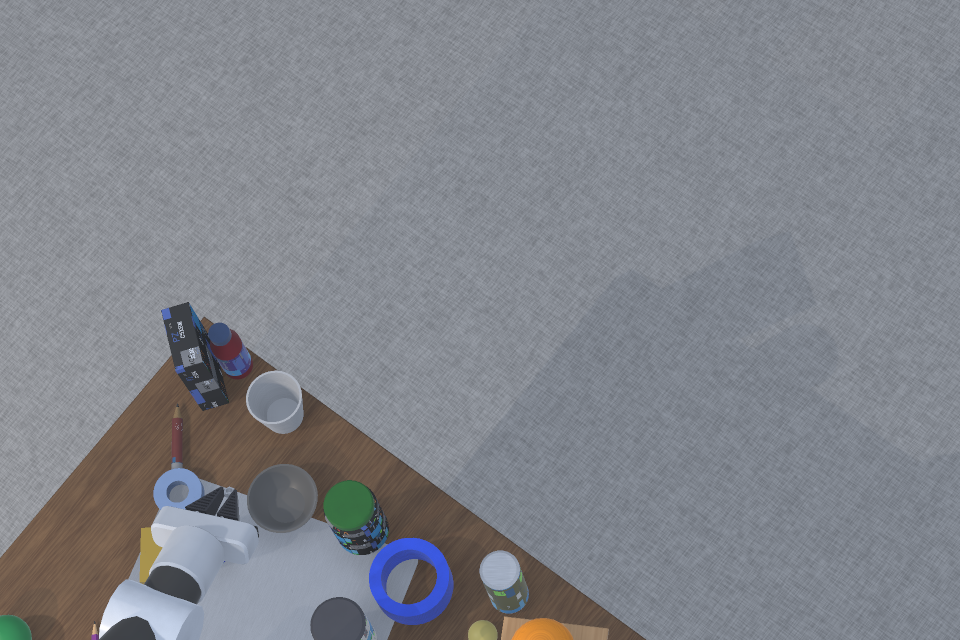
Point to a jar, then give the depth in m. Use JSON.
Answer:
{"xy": [355, 517], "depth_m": 3.210}

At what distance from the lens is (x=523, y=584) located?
3.208m

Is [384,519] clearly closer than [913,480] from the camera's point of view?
Yes

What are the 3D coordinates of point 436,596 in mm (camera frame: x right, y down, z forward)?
(-58, 370, 3242)

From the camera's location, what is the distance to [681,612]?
390.2 cm

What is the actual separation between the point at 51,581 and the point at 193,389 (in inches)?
13.13

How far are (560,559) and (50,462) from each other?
2.919 ft

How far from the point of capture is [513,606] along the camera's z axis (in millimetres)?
3239

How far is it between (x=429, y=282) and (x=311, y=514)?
0.916 meters

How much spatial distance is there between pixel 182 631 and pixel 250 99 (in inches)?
65.49

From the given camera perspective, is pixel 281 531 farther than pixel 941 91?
No

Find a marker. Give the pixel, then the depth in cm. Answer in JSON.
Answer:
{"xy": [177, 439], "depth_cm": 340.1}

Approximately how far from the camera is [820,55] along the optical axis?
13.879 ft

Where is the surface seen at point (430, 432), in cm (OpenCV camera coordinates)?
(-8.3, 18.9, 406.0)

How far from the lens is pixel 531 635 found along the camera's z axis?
9.654 feet

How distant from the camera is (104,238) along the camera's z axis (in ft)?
13.968

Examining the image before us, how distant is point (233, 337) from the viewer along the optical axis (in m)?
3.345

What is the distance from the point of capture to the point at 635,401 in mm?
4039
